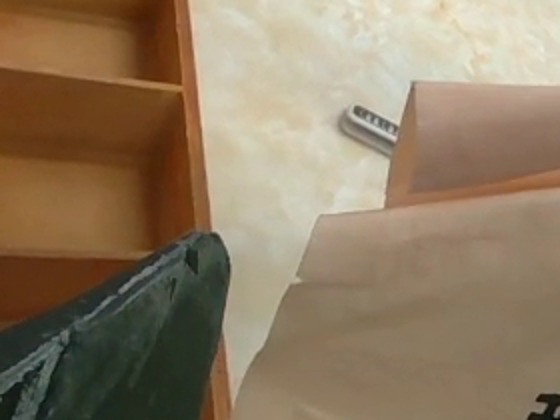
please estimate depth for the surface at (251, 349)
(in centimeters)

Somewhere near 37.8 centimeters.

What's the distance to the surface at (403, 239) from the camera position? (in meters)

It's roughly 0.132 meters from the lens.

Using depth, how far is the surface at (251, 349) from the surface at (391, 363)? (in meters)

0.238 meters

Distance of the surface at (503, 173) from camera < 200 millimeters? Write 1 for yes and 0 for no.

1

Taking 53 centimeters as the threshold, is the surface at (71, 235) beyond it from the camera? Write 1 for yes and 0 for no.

0

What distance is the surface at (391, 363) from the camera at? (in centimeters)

That's 14.3 centimeters.

